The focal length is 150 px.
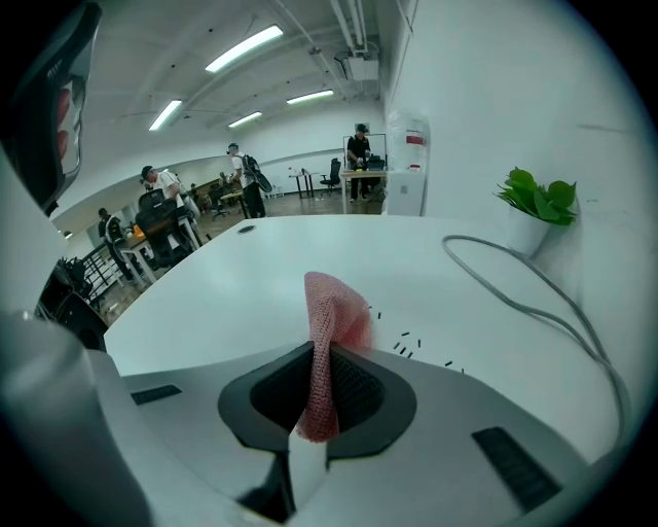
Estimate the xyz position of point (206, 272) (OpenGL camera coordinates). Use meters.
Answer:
(-0.273, -0.014, -0.298)

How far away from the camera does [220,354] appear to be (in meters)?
0.15

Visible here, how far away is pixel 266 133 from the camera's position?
4037mm

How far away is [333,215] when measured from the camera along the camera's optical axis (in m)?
0.48

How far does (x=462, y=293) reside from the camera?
0.592ft

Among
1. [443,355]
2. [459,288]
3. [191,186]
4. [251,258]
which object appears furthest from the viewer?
[191,186]

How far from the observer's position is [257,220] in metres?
0.55

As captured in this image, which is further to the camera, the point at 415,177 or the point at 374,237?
the point at 415,177

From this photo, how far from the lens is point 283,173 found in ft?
15.51

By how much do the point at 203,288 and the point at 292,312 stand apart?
0.665ft

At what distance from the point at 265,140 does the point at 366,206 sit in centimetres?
425.3

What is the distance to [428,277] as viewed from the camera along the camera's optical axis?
0.712 ft

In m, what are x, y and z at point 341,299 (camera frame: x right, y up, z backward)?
(0.011, -0.025, -0.118)

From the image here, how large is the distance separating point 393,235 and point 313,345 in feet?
1.03

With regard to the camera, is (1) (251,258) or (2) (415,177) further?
(2) (415,177)

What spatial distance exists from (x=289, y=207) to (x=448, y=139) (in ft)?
12.48

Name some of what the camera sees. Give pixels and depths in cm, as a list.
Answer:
- cloth (329, 340): 9.9 cm

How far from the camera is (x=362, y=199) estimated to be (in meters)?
3.46
